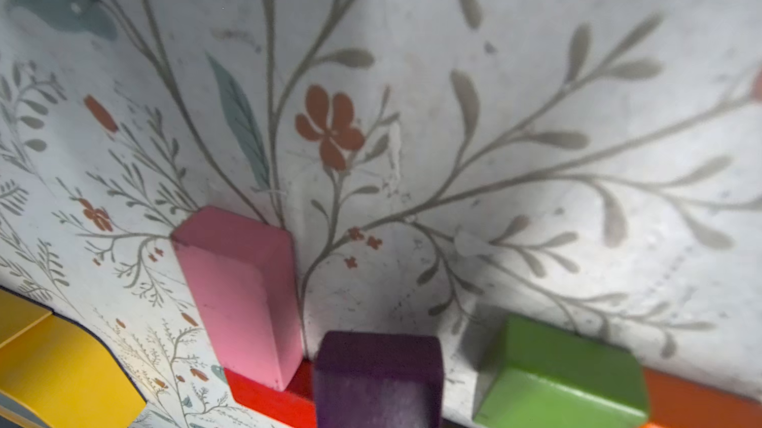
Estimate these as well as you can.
[request] what length is the pink block at (235,257)
[reply] It's about 62 mm long.
[request] dist the pink block at (235,257) to the purple block at (377,377)?
[reply] Around 46 mm, point to point.
[request] How far does the pink block at (235,257) lie from the point of view of this shot?
[reply] The depth is 87 mm.
